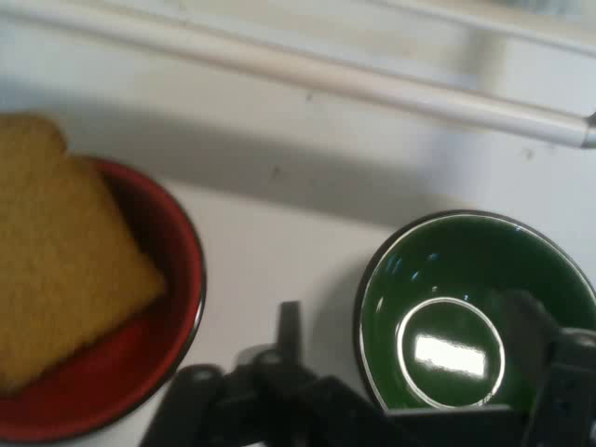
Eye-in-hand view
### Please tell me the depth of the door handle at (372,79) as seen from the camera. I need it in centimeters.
28.5

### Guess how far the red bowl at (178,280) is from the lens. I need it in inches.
12.8

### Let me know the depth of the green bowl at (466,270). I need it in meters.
0.377

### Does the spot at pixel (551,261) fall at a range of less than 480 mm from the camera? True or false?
True.

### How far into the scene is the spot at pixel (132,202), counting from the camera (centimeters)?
33.0

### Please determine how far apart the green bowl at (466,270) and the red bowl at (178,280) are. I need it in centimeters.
18.8

